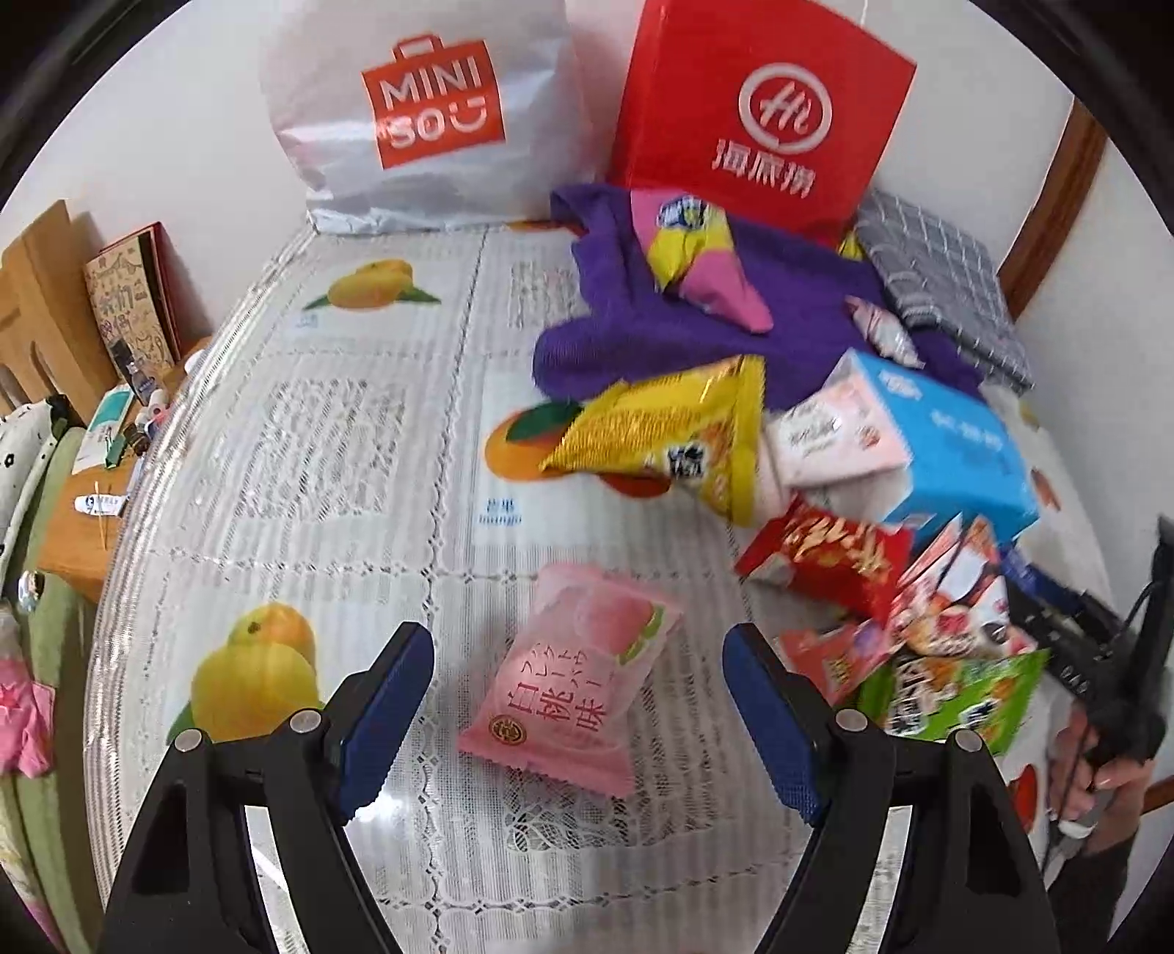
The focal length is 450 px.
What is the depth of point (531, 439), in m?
0.193
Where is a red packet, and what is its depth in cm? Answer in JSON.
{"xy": [830, 558], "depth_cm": 15.5}
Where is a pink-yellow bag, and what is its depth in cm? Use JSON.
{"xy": [698, 257], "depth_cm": 23.5}
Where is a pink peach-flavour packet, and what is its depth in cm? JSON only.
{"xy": [573, 676], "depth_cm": 12.6}
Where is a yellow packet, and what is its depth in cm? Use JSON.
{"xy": [668, 434], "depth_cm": 15.6}
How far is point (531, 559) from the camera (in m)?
0.165
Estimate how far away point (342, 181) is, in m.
0.229
